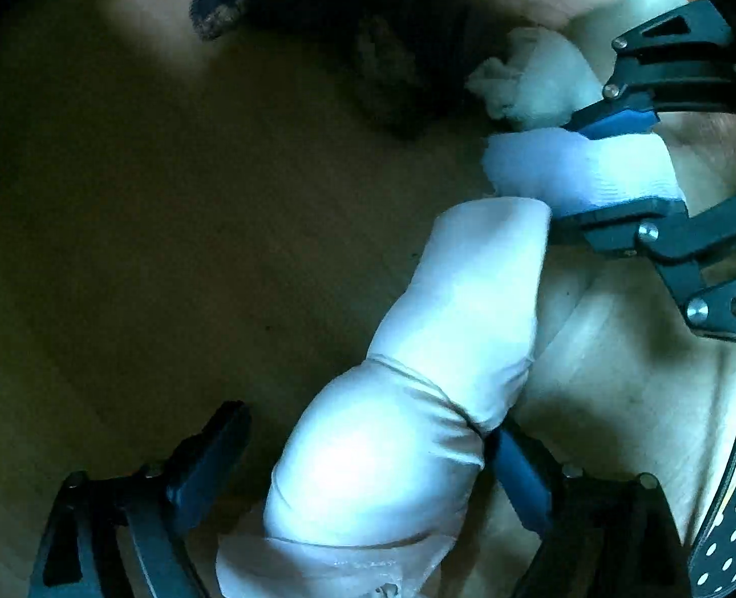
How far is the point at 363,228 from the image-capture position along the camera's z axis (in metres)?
0.12

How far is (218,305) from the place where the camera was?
0.359 feet

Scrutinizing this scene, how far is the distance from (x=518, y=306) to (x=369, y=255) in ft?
0.20

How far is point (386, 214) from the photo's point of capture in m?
0.12

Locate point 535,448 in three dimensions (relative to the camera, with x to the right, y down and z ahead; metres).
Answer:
(0.054, 0.047, 0.080)

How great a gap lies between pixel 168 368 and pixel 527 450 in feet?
0.45

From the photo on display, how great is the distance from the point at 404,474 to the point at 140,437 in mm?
120

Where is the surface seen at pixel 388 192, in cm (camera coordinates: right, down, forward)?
(0.8, -4.3, 12.1)

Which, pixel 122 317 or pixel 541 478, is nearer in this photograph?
pixel 541 478

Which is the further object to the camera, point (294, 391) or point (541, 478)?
point (294, 391)

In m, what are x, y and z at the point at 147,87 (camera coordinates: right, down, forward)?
(-0.100, -0.100, 0.090)

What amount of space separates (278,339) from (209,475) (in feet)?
0.19

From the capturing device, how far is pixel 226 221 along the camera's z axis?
107 mm

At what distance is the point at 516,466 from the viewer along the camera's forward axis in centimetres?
8.0

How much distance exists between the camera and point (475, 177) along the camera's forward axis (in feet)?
0.43

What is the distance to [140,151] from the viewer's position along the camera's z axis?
9.3 cm

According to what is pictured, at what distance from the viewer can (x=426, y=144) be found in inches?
4.89

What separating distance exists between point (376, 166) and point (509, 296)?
75 mm

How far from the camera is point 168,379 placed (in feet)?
0.35

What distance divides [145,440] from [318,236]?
122 millimetres
